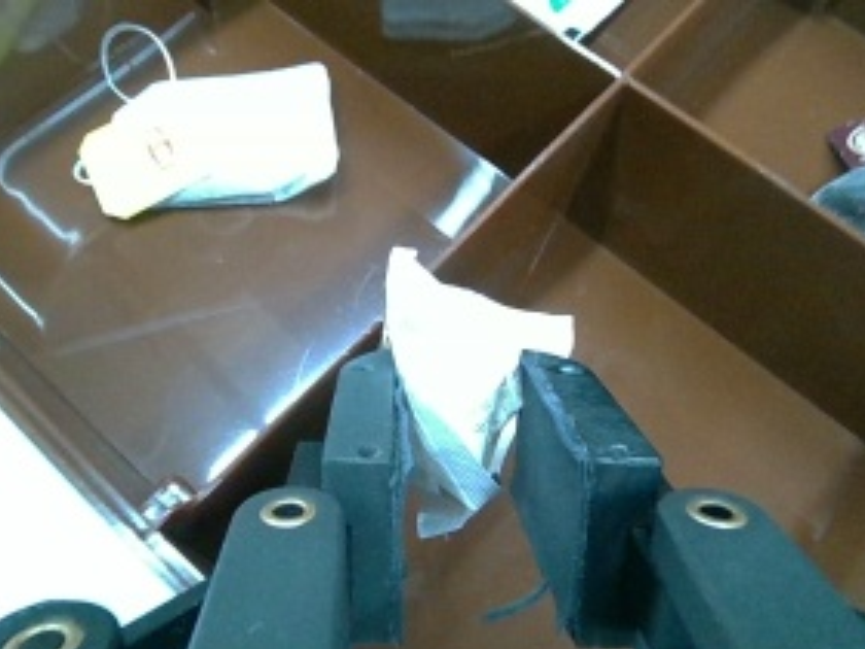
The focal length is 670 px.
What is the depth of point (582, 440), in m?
0.076
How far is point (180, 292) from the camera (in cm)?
16.6
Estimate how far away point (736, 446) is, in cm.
16.1
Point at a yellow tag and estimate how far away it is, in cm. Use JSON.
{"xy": [134, 159], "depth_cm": 17.1}
